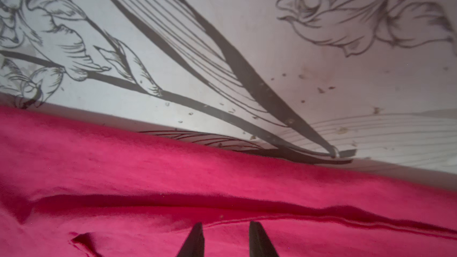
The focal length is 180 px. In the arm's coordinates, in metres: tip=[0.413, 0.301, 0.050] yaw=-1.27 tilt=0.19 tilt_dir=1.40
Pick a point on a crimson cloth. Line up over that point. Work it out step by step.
Crimson cloth: pixel (91, 198)
Where the gripper would land: (237, 191)
Error right in the image ≈ -0.128 m
Error up in the image ≈ -0.028 m
Image right, in the arm's axes = (cos(yaw), sin(yaw)) = (cos(-1.27), sin(-1.27)) = (0.296, -0.955)
Image up, in the arm's axes = (-sin(yaw), cos(yaw)) = (0.955, 0.296)
Move = error right × image right + error up × image up = -0.128 × (0.296, -0.955) + (-0.028) × (0.955, 0.296) = (-0.065, 0.114) m
Target = tip + move = (0.413, 0.301) + (-0.065, 0.114) = (0.348, 0.415) m
Length of the move = √((-0.065)² + 0.114²) = 0.131 m
Lined up already (within 0.02 m)? 0.131 ≥ 0.02, so no
